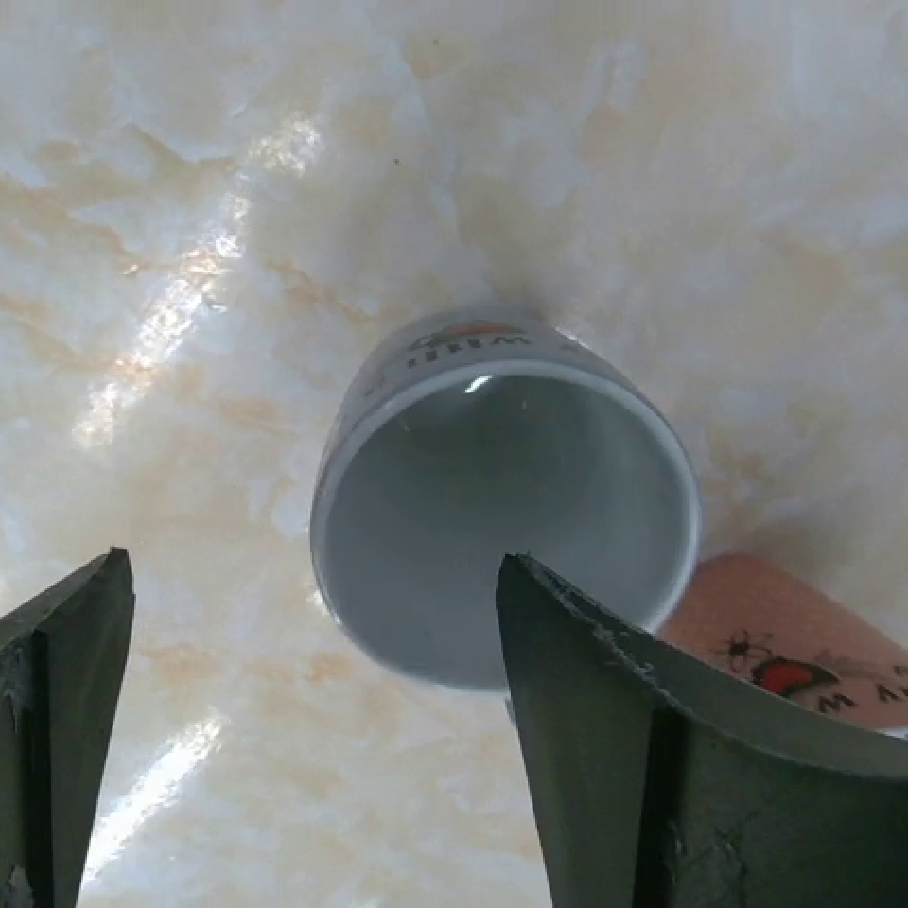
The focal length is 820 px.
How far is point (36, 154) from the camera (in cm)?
20.7
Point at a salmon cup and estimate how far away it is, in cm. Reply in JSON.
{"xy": [840, 651], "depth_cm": 18.2}
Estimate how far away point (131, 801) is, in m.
0.29
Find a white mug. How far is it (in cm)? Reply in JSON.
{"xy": [502, 519], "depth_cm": 19.6}
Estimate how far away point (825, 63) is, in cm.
19.1
